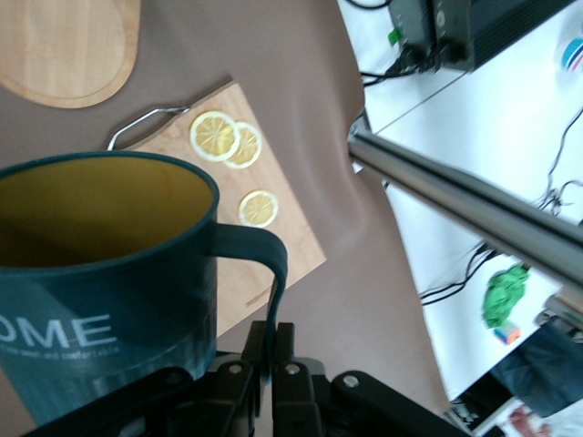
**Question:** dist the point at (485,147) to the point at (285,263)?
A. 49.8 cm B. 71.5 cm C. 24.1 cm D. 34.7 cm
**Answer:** B

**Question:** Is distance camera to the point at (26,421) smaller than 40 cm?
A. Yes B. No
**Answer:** B

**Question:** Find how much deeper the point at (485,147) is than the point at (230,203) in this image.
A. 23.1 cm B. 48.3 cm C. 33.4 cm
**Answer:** A

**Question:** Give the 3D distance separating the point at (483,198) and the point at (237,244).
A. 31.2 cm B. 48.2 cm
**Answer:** A

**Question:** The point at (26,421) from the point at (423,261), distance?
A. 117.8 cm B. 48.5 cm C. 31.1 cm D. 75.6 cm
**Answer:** D

